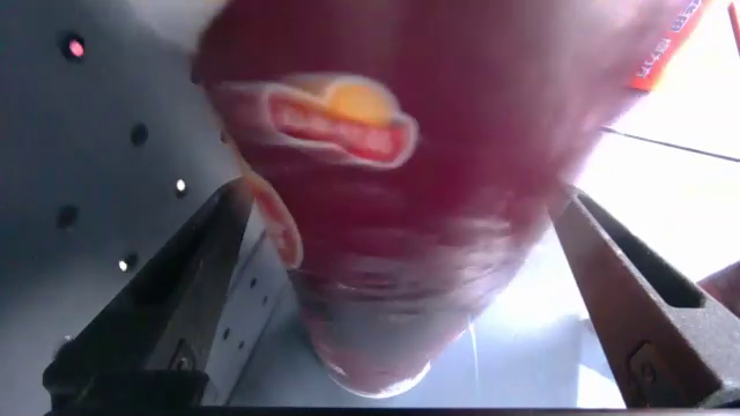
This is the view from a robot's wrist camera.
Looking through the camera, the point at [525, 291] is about 8.1 inches away.
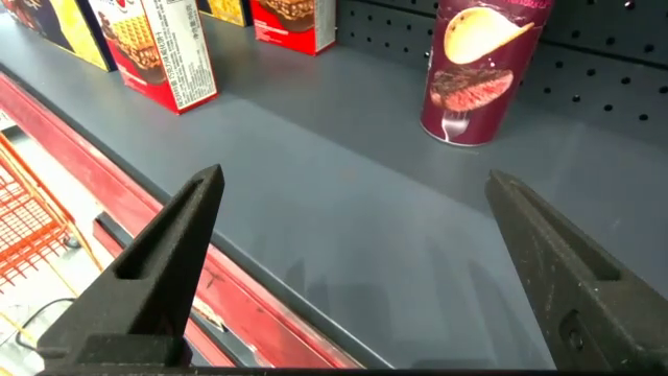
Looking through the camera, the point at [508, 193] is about 4.3 inches away.
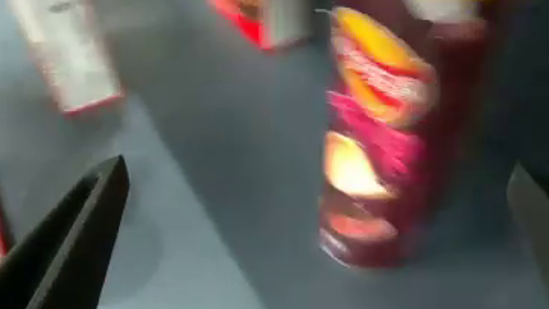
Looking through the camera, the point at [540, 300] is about 12.2 inches away.
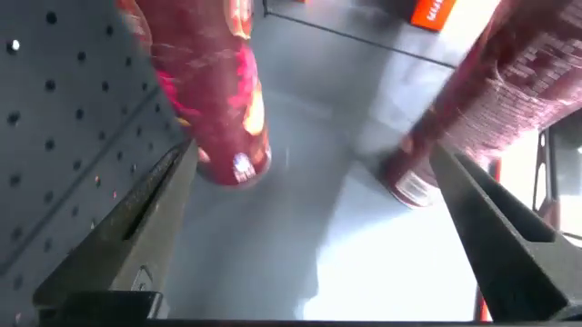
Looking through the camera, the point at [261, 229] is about 8.9 inches away.
